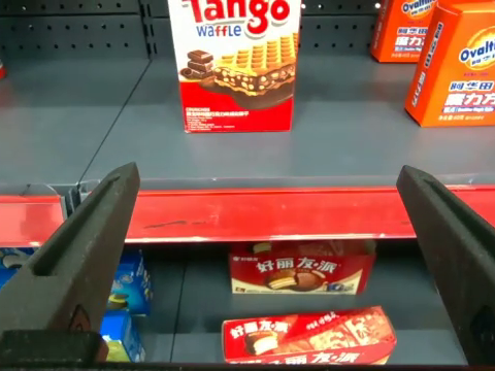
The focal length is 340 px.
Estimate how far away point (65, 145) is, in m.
0.305
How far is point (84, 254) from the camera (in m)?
0.080
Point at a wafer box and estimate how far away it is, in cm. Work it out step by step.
Location: (343, 336)
Edges: (222, 339), (394, 334)
Size in the image = √((394 - 222)² + (339 - 334)²) = 172 px
True size ≈ 25.7 cm
Distance from the camera = focal length × true size / size in the image = 340 × 25.7 / 172 = 50.8 cm
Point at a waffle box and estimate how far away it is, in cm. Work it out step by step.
Location: (235, 35)
Edges: (177, 66), (295, 66)
Size in the image = 295 - 177 = 118 px
True size ≈ 10.3 cm
Distance from the camera = focal length × true size / size in the image = 340 × 10.3 / 118 = 29.7 cm
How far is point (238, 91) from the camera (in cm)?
30.6
